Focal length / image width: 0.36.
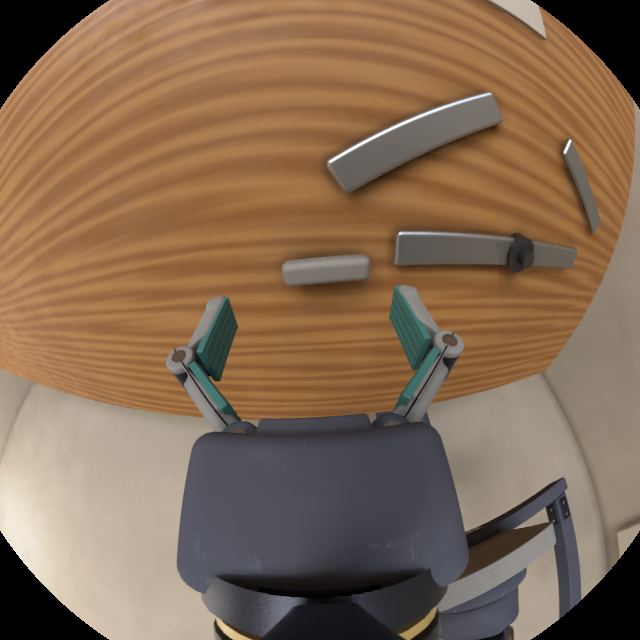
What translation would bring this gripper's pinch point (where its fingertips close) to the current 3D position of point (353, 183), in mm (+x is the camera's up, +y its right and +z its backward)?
(74, 25, 15)

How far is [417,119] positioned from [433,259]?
0.102 m

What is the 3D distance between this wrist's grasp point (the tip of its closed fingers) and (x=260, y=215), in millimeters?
70

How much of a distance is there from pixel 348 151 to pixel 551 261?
9.40 inches

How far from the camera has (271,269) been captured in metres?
0.166

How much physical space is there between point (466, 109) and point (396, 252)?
11.9 centimetres

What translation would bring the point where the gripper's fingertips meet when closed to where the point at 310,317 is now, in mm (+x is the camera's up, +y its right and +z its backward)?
(-6, -3, -61)

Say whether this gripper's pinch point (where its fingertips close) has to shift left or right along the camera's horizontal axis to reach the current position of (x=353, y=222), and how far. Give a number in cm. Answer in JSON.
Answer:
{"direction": "right", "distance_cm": 2.7}

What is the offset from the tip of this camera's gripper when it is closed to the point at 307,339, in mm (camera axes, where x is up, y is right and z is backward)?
(-27, -7, -78)

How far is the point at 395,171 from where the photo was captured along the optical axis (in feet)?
0.400

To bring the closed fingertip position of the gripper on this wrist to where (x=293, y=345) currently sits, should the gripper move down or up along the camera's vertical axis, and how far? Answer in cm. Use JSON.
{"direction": "down", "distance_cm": 3.3}

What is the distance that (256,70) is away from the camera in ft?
0.242

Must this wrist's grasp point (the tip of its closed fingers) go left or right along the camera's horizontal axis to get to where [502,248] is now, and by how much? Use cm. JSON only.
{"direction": "right", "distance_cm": 16.1}

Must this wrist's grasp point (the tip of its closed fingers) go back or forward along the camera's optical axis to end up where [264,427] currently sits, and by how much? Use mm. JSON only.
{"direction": "back", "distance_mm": 77}

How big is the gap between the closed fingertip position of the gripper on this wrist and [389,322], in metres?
0.099

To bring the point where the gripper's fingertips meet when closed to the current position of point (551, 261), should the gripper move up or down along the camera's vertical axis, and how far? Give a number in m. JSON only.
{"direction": "up", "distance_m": 0.054}

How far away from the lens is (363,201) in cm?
13.6

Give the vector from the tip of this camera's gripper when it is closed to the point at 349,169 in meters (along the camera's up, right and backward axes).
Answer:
(0.080, 0.022, 0.021)

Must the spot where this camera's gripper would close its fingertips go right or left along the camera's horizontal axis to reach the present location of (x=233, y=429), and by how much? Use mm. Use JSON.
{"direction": "left", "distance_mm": 23}

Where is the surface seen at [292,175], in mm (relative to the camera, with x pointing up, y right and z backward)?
(89, -17, -123)
